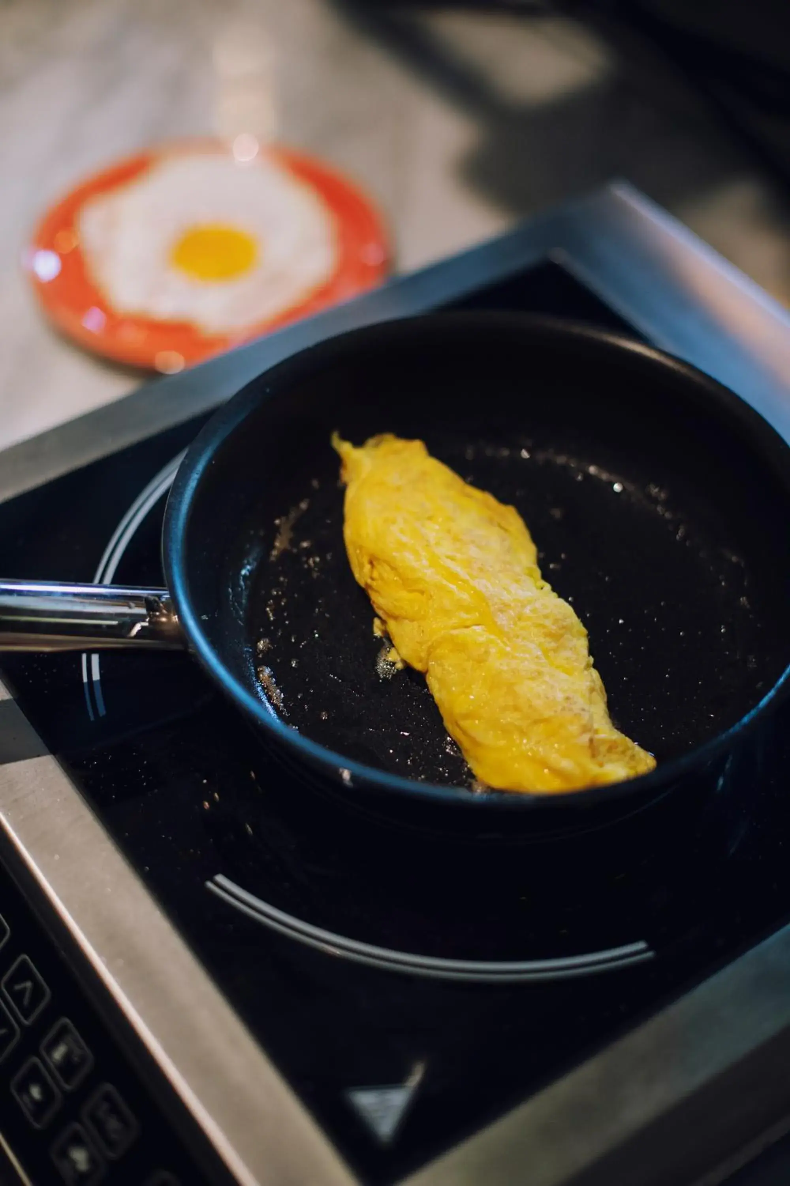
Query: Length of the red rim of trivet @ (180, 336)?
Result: Roughly 0.166 meters
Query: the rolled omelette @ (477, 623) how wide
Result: Roughly 0.056 meters
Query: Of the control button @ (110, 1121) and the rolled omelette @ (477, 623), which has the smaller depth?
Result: The control button
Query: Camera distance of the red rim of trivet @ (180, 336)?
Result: Roughly 0.734 meters
